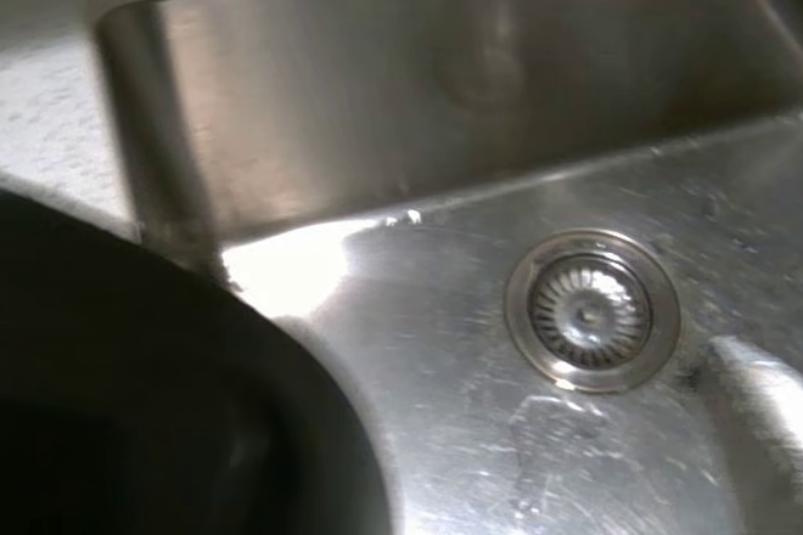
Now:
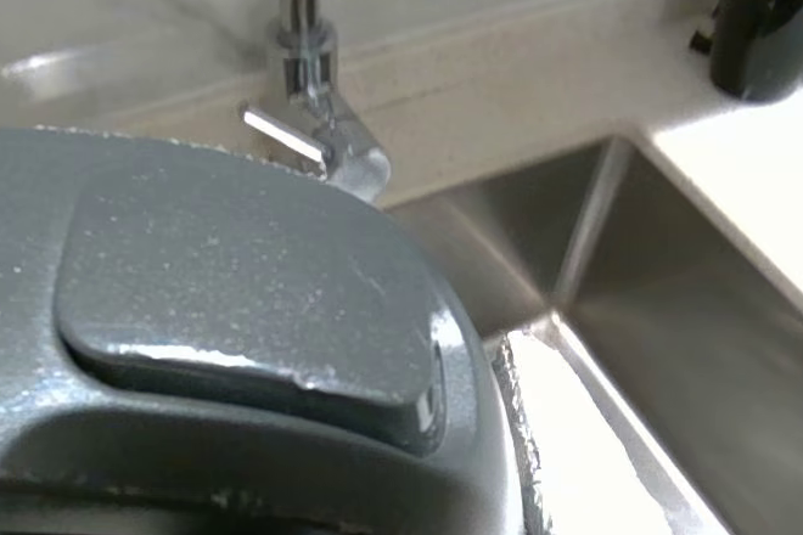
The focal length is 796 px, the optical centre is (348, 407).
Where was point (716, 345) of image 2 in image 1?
out of view
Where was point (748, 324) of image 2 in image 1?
out of view
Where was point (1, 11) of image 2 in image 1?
out of view
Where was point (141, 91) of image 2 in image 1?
out of view
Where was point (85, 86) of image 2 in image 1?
out of view
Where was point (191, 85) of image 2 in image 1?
out of view
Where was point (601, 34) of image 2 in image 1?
out of view
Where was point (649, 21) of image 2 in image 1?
out of view
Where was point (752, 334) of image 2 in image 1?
out of view
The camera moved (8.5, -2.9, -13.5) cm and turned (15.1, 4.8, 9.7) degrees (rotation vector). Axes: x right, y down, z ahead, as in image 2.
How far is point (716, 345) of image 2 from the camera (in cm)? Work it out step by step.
Same point in image 1: out of view, so can't triangulate
Estimated depth ≈ 58.3 cm
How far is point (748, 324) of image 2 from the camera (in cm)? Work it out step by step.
Same point in image 1: out of view, so can't triangulate
Estimated depth ≈ 55.1 cm
